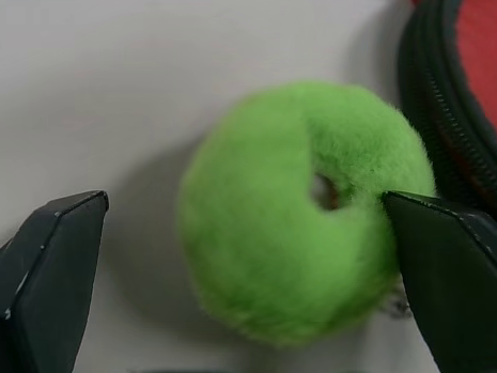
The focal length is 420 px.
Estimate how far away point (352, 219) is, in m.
0.093
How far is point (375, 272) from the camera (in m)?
0.090
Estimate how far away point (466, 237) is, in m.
0.071
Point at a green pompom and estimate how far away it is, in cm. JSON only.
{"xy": [289, 269], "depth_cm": 8.2}
